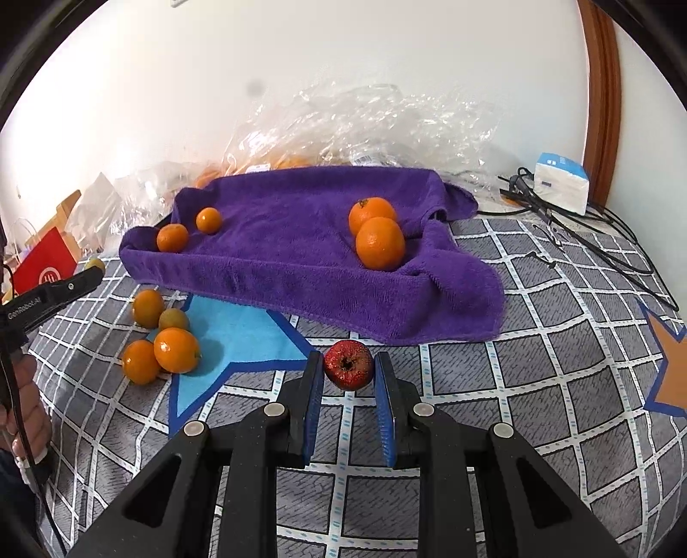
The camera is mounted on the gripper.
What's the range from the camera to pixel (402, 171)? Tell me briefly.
Close to 28.8 centimetres.
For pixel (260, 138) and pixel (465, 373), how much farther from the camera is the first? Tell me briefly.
Looks like 24.6 centimetres.
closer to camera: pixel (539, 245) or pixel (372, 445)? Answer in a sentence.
Pixel (372, 445) is closer to the camera.
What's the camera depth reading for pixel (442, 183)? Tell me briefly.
Roughly 26.0 centimetres.
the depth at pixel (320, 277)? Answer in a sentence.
Its depth is about 15.7 centimetres.
